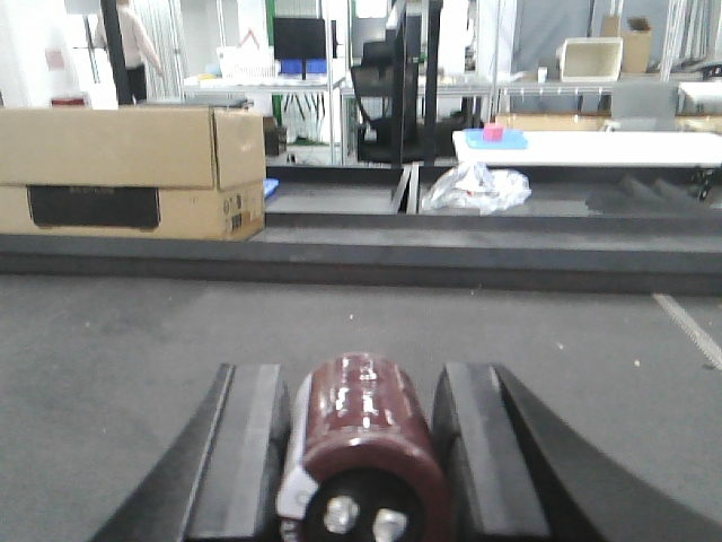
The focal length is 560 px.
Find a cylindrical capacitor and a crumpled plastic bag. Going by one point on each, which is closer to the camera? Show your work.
Cylindrical capacitor: at (361, 445), depth ≈ 8.5 cm
Crumpled plastic bag: at (474, 186), depth ≈ 158.6 cm
Depths: 8.5 < 158.6
Closer: cylindrical capacitor
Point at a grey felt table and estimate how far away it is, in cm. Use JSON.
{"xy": [135, 350], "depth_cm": 77.5}
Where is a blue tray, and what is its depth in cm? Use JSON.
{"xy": [513, 140], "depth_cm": 214.1}
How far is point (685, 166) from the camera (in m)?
1.71
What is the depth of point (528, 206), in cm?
159.3
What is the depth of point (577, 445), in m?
0.09
